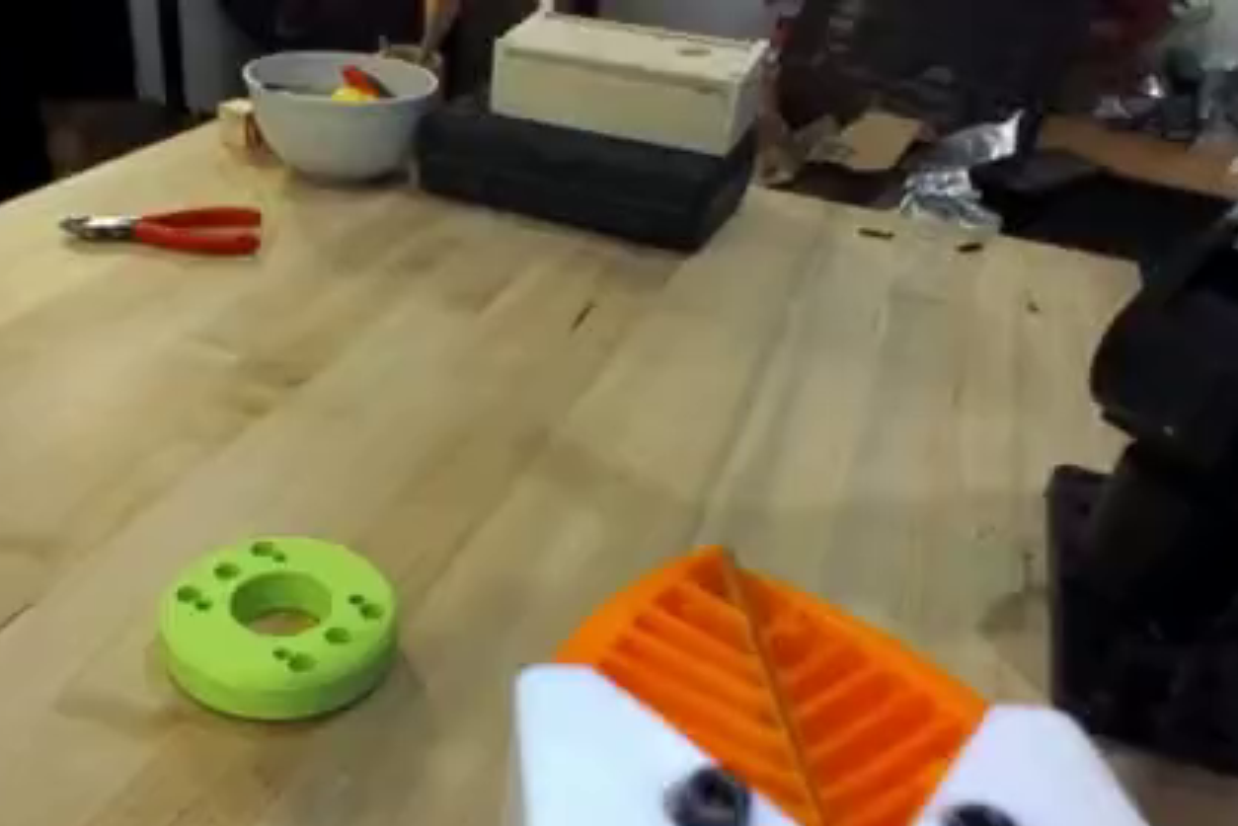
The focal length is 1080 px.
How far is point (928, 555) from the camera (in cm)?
49.4
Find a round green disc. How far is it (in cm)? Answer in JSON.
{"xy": [279, 605], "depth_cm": 41.9}
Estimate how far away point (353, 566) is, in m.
0.421
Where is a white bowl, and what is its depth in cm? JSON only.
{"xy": [339, 143], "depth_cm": 80.0}
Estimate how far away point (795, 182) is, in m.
1.247
